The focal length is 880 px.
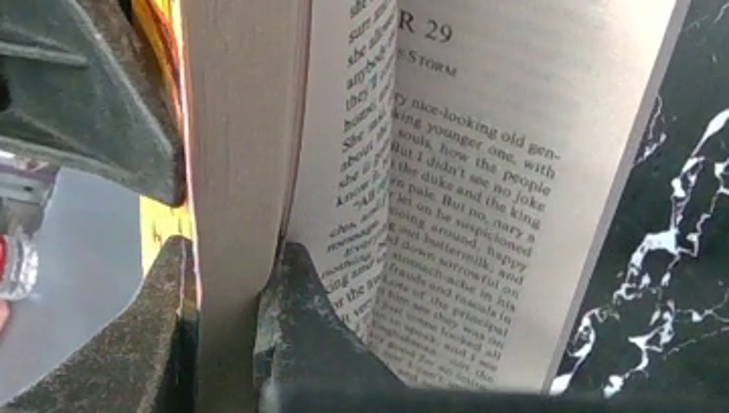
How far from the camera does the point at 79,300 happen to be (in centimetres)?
78.4

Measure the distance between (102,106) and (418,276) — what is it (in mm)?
73

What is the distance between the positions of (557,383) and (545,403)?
0.343 meters

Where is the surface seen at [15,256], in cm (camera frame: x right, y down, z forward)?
(-36.0, 5.1, 87.8)

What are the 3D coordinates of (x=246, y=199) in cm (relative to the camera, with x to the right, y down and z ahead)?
(-1.6, -0.1, 11.7)

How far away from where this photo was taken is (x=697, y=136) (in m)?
0.339

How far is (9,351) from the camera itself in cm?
91.1

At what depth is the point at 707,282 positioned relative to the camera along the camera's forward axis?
0.326 metres

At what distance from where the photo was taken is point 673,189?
34.3 centimetres

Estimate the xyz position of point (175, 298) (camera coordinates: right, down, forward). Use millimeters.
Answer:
(-24, 12, 110)

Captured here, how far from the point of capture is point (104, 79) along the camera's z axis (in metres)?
0.174

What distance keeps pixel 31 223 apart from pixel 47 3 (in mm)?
793

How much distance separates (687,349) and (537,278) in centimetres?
18.4

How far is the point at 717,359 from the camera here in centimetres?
31.8

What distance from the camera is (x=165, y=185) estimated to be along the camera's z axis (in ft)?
0.549

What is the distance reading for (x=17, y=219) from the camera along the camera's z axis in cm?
92.5
